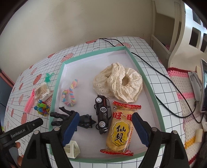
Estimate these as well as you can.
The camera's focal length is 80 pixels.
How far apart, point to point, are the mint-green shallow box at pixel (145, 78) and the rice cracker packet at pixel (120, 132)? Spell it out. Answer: Twelve centimetres.
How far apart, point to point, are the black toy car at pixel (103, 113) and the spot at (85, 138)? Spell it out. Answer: Seven centimetres.
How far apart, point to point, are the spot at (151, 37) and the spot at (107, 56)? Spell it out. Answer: Thirty-six centimetres.
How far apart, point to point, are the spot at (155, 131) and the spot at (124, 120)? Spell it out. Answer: Six centimetres.
